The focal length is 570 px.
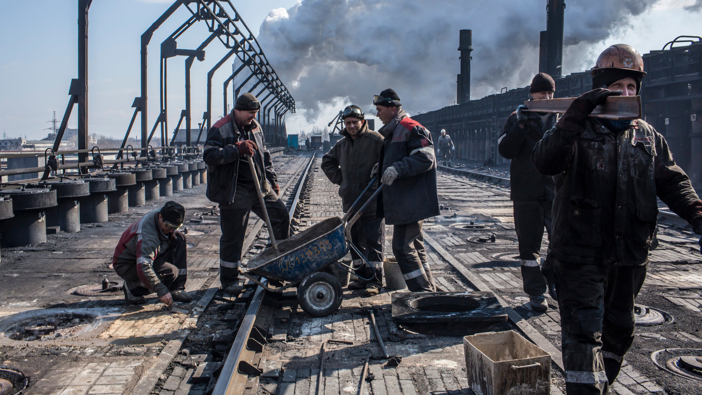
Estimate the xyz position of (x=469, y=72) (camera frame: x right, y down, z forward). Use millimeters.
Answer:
(8582, -9054, 41156)

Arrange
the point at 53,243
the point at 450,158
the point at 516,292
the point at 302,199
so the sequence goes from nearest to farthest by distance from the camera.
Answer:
the point at 516,292 < the point at 53,243 < the point at 302,199 < the point at 450,158

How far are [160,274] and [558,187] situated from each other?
3746 millimetres

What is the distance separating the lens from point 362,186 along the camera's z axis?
595 centimetres

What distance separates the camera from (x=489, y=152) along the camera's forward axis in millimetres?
30234

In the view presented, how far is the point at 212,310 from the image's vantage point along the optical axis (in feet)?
16.5

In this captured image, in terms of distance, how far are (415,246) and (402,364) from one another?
170 cm

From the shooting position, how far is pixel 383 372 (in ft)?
11.9

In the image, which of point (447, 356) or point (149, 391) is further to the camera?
point (447, 356)

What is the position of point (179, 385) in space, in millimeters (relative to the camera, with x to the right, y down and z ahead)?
(-1050, 1149, 3477)

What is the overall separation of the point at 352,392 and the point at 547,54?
26532mm

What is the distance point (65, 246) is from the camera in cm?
838

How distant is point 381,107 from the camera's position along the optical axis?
209 inches

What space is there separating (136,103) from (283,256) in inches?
529

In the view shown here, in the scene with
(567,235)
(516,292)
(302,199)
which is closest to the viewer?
(567,235)

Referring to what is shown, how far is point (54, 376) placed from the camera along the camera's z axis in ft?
11.7

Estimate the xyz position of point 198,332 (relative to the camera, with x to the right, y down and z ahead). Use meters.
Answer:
(-1.19, 1.05, 4.43)

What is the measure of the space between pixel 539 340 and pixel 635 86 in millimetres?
1975

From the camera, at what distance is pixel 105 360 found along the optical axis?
383cm

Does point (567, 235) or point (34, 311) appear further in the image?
point (34, 311)

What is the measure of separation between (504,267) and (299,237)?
2586mm

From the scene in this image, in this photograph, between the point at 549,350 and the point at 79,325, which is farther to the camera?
the point at 79,325

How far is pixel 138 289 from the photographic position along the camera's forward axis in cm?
520
